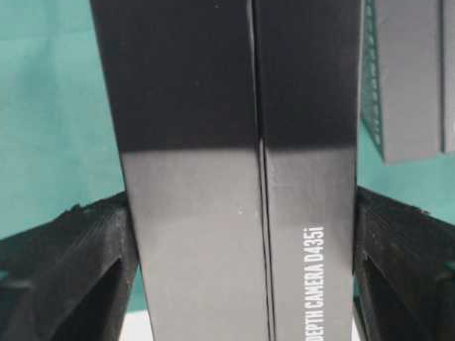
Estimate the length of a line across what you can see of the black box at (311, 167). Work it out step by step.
Actual span: about 2.0 cm
Endpoints: (265, 169), (355, 167)
Apparent span = sqrt((355 - 265)^2 + (169 - 167)^2) = 90 px
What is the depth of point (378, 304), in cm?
13.7
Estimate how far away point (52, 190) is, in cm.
45.2
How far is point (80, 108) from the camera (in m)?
0.423
